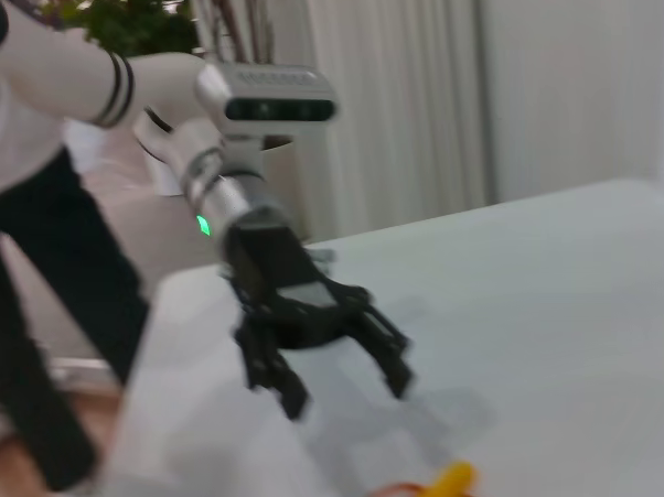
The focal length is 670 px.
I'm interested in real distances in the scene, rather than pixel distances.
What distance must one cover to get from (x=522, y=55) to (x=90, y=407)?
4.995 ft

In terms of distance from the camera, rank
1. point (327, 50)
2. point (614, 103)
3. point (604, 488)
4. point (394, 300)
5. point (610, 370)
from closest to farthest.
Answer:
point (604, 488) < point (610, 370) < point (394, 300) < point (614, 103) < point (327, 50)

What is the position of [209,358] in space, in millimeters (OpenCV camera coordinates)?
(-110, 99, 599)

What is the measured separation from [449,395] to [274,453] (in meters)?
0.132

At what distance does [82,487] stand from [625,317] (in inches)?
49.31

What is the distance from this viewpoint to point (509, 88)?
172.4 cm

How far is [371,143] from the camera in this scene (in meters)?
1.940

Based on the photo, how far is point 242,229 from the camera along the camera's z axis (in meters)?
0.444

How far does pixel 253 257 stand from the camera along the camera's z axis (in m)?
0.421

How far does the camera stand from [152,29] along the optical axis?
3692mm

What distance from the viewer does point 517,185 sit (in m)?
1.823

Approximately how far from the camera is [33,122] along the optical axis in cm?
115.2

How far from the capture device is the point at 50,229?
1238mm

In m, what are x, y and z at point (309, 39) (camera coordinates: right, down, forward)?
(-0.061, -0.571, 1.823)

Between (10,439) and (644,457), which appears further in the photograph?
(10,439)

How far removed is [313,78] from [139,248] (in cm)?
267.5

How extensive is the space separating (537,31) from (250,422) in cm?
121.9

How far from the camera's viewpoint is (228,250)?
0.444m

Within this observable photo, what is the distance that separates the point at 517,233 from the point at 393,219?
52.04 inches

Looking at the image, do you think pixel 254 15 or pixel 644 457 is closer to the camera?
pixel 644 457

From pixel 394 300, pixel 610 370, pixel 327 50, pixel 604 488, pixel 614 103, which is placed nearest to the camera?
pixel 604 488

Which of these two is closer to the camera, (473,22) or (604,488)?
(604,488)

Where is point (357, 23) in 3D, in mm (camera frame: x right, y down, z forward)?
(70, -606, 1801)
